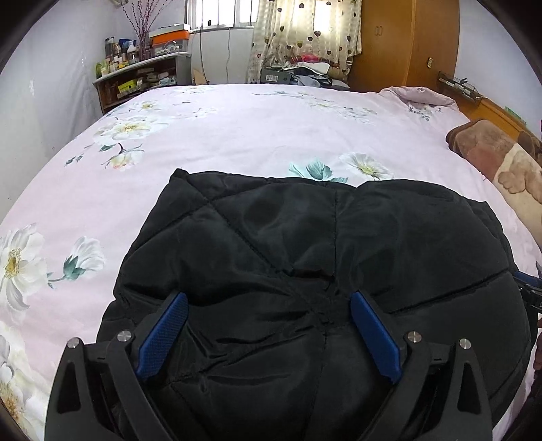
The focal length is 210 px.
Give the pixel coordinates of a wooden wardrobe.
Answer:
(407, 41)

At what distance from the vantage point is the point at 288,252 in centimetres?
12.0

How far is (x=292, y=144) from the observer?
35.9 cm

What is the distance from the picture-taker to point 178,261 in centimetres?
11.4

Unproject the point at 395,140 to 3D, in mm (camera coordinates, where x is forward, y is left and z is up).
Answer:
(451, -352, 252)

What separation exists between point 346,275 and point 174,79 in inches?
63.23

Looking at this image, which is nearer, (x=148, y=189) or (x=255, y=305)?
(x=255, y=305)

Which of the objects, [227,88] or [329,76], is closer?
[227,88]

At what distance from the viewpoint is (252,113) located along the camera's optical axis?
1.508 ft

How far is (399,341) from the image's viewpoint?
0.062 m

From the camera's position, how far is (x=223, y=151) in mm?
320

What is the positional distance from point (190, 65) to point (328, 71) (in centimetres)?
112.5

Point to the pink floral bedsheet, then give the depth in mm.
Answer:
(237, 129), 385 mm

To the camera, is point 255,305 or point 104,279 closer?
point 255,305

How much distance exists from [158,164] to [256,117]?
0.274 metres

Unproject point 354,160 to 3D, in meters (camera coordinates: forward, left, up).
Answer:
(0.341, -0.160, 0.131)

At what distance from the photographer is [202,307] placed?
0.367 feet

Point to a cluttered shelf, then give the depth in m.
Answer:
(142, 78), 1.039 m

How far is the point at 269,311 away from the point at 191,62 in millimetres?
1968

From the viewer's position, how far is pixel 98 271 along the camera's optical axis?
0.516ft

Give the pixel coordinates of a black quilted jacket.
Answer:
(305, 244)
